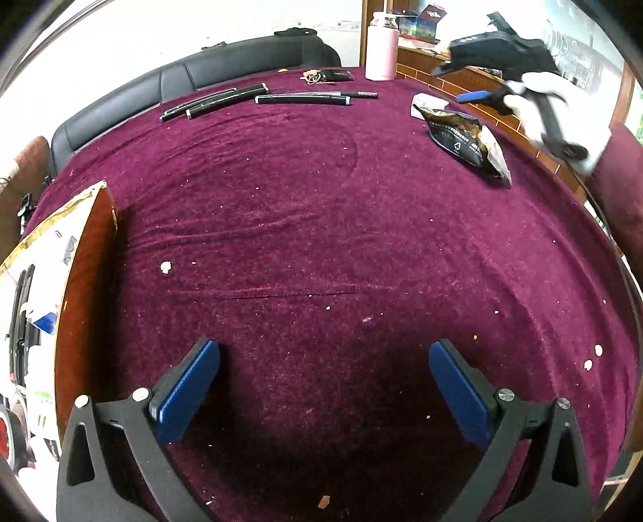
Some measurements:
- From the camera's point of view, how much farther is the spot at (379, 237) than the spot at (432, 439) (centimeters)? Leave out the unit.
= 6.7
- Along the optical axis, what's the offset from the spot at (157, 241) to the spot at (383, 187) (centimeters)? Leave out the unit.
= 3.0
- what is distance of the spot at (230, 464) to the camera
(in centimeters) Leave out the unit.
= 8.0
